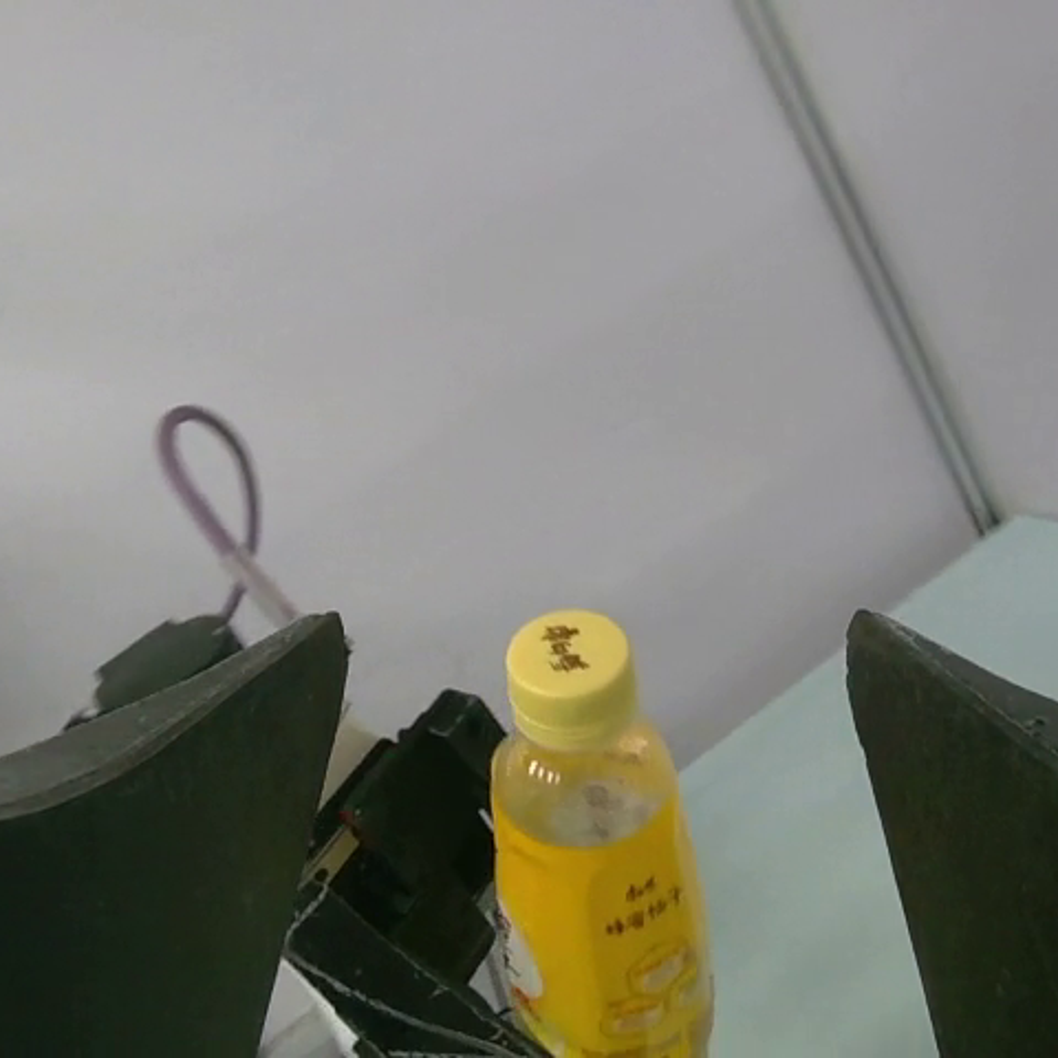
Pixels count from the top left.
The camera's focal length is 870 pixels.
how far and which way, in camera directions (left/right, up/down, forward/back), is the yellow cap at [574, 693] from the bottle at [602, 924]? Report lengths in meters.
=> Left 0.007 m, up 0.066 m and back 0.025 m.
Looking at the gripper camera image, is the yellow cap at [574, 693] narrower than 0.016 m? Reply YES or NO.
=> NO.
